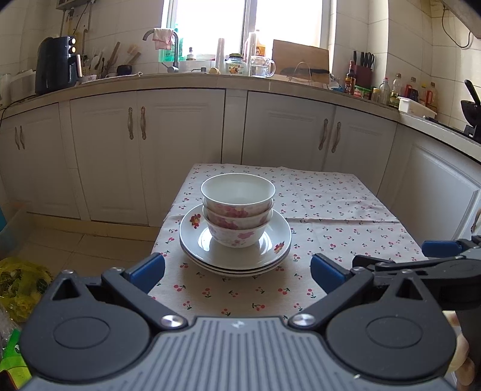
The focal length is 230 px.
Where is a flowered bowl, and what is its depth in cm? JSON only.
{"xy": [233, 223], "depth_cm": 30.3}
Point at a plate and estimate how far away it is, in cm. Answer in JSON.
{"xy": [273, 246], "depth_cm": 35.5}
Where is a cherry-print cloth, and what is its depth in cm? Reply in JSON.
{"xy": [333, 216], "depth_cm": 48.8}
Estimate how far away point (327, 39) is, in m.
1.11
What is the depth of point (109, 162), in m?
0.92
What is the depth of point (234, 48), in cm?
117.3
